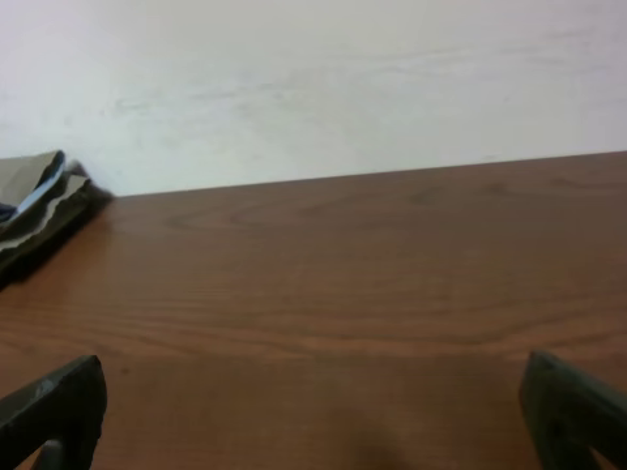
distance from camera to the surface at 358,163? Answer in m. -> 0.602 m or so.
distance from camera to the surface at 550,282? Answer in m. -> 0.360 m or so.
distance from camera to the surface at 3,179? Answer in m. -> 0.577 m or so.
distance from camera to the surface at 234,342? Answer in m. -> 0.361 m or so.
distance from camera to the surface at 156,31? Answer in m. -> 0.552 m or so.
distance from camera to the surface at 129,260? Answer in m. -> 0.516 m or so.
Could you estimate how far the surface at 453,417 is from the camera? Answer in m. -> Around 0.269 m.
